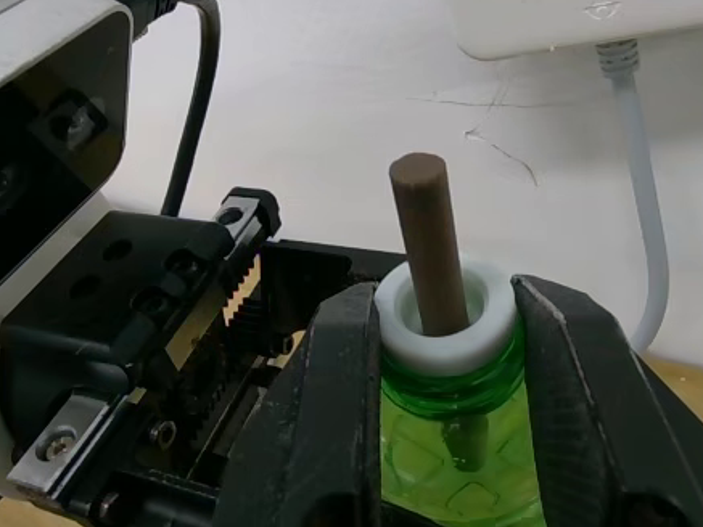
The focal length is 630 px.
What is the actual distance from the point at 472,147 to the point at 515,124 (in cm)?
2.6

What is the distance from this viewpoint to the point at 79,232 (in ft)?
0.461

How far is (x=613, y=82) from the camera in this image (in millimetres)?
196

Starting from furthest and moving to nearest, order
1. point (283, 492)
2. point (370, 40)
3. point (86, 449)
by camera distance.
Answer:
point (370, 40)
point (86, 449)
point (283, 492)

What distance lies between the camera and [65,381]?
11.9cm

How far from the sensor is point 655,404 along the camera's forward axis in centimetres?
6.7

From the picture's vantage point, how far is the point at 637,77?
0.206 metres

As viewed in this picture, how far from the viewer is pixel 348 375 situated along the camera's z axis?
7.4 centimetres

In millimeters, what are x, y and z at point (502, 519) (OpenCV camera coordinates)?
(24, 41, 100)

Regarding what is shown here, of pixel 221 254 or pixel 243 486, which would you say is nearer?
pixel 243 486

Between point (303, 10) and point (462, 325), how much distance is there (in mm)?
217

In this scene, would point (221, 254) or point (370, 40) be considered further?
point (370, 40)

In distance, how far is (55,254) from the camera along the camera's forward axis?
0.439 feet

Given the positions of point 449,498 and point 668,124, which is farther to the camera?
point 668,124

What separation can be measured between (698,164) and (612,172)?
3.2cm

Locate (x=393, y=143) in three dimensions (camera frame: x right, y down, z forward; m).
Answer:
(0.020, -0.057, 0.300)

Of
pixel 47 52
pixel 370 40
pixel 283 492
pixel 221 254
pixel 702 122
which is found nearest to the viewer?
pixel 283 492

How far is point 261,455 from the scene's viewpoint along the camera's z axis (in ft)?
0.215

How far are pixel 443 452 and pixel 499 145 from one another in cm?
18.9

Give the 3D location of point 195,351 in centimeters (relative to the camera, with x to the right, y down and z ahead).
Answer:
(-3.2, 1.8, 13.3)

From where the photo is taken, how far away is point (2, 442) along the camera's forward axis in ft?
0.424

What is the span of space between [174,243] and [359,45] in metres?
0.166

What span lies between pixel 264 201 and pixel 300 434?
97 millimetres
